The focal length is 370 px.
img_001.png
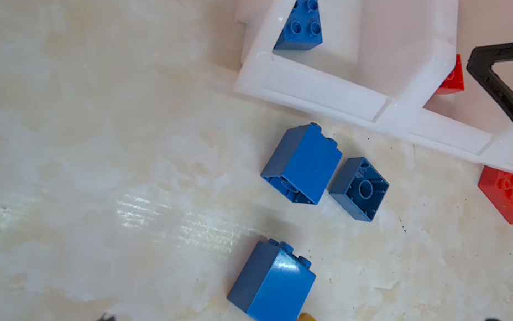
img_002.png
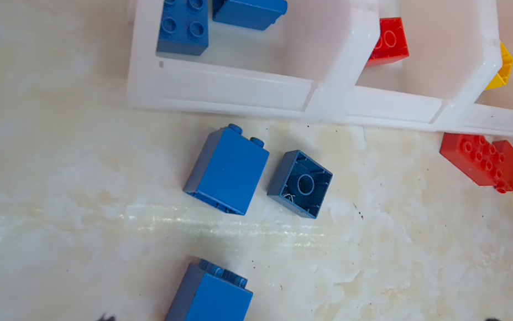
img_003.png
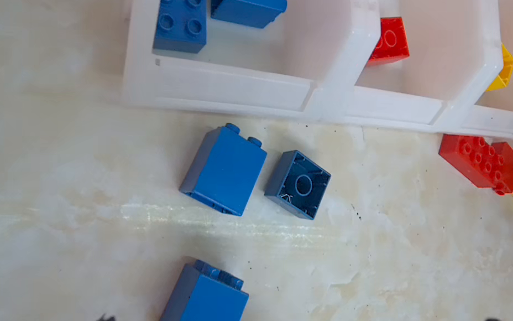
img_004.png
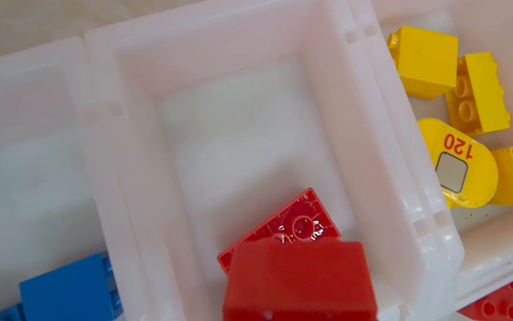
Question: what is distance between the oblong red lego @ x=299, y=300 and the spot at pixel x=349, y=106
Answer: They're about 122 mm apart.

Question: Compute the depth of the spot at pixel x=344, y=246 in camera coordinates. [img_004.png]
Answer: That's 87 mm.

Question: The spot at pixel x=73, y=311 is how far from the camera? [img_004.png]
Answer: About 196 mm from the camera.

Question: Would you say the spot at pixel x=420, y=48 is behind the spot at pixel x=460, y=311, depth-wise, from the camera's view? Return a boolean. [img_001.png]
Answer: false

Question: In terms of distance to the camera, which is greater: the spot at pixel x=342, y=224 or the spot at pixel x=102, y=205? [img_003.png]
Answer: It's the spot at pixel x=342, y=224.

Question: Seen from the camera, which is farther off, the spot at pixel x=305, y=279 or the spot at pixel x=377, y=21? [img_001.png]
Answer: That's the spot at pixel x=377, y=21.

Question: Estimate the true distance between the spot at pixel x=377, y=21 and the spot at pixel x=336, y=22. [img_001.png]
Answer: I'd say 32 mm.

